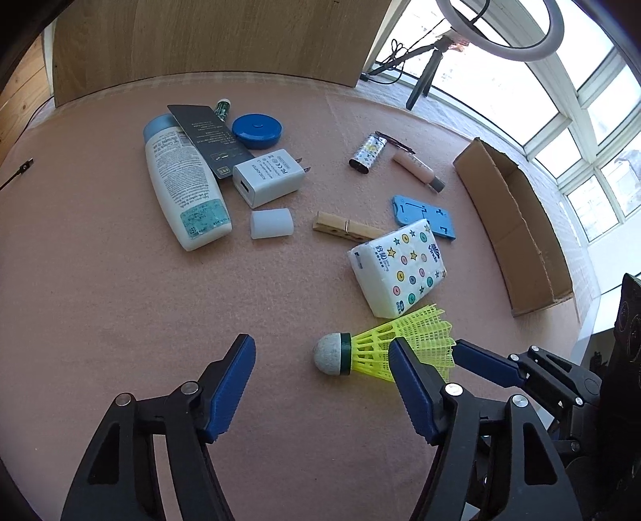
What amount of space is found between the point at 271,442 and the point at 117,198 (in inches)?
8.53

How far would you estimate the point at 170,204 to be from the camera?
0.138 m

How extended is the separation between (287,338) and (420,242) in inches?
4.71

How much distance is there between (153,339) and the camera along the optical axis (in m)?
0.123

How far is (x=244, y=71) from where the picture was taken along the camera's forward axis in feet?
0.887

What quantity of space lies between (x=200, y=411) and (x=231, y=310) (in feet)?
0.291

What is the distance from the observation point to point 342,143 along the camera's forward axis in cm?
25.0

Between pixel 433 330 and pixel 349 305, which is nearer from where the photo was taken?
pixel 433 330

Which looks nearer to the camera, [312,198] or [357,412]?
[357,412]

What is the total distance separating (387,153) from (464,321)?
21.2 cm

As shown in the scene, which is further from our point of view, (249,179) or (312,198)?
(312,198)

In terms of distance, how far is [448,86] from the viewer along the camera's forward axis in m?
0.487

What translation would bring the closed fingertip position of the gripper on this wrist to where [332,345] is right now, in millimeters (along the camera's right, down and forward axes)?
(6, 7, 7)

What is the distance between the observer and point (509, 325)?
23.3 cm

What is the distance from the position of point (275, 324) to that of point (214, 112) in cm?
21.2

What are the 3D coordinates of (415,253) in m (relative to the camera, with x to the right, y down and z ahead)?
(0.069, -0.015, 0.173)

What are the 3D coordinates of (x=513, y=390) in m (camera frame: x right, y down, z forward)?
(0.225, 0.137, 0.200)

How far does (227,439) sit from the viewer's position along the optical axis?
0.379ft

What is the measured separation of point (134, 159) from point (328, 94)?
279 mm

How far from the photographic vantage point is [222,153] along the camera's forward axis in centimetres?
17.7

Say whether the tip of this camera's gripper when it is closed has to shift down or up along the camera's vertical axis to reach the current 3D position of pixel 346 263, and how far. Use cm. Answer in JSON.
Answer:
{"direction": "up", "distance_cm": 4.2}

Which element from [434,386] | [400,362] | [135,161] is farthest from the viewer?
[135,161]

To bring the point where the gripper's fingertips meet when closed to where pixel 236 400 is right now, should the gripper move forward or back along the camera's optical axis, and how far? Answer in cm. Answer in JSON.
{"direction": "back", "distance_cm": 4.7}

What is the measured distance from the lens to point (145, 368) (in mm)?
114

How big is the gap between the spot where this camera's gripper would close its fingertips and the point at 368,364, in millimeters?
34

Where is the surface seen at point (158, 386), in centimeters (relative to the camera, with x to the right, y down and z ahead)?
(-9.9, 6.8, 11.3)

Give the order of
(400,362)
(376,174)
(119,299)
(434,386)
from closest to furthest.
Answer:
1. (434,386)
2. (400,362)
3. (119,299)
4. (376,174)
